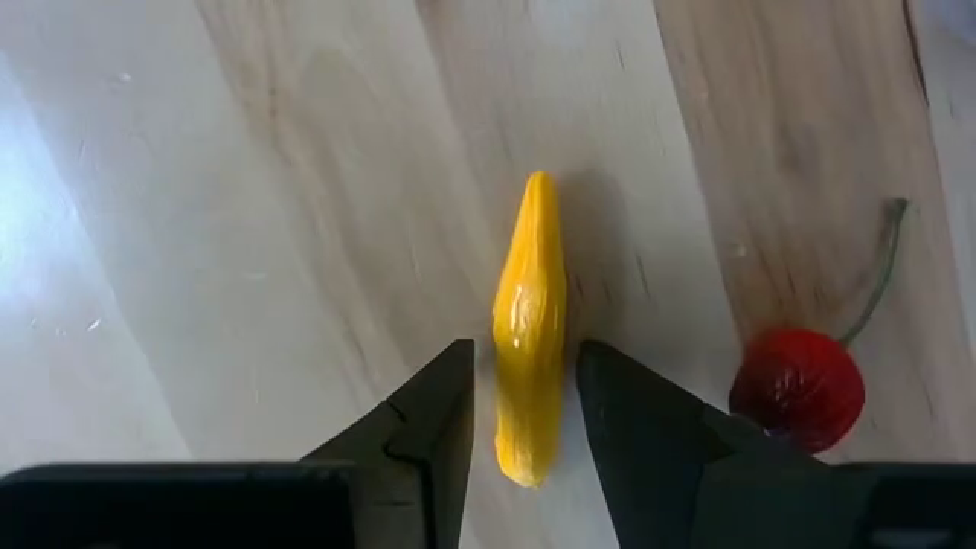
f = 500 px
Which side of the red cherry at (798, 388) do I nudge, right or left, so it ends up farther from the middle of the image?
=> Left.
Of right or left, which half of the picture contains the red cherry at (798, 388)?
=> Right.
